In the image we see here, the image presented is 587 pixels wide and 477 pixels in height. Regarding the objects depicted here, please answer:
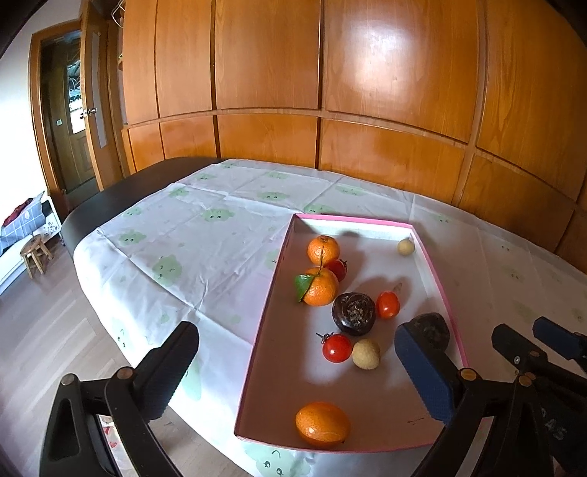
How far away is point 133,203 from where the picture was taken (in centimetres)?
47.1

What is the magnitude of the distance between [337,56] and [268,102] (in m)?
0.234

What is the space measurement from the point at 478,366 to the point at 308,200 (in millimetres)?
384

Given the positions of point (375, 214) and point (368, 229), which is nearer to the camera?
point (368, 229)

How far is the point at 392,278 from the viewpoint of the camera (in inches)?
10.73

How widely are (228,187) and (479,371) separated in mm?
551

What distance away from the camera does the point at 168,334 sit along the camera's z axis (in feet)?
0.671

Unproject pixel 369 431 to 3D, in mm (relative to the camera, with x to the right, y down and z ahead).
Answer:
(59, 148, 129)

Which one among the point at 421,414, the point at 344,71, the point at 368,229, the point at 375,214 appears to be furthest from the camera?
the point at 344,71

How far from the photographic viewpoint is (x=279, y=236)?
34.9 cm

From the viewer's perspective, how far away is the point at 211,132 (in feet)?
2.390

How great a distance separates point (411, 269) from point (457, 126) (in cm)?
37.7

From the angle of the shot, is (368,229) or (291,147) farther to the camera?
(291,147)

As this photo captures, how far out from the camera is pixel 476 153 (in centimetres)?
39.3

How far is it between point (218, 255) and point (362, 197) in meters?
0.304

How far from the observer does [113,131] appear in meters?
1.592

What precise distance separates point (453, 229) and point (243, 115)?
0.641m

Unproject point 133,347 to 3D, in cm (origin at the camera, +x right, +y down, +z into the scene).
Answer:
(-18.9, 12.4, 20.7)

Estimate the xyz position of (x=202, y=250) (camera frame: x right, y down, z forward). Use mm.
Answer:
(-131, 17, 322)

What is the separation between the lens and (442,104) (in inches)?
15.03

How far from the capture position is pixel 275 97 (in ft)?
1.858

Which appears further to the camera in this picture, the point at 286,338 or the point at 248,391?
the point at 286,338

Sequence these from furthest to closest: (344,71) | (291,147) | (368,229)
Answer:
1. (291,147)
2. (344,71)
3. (368,229)
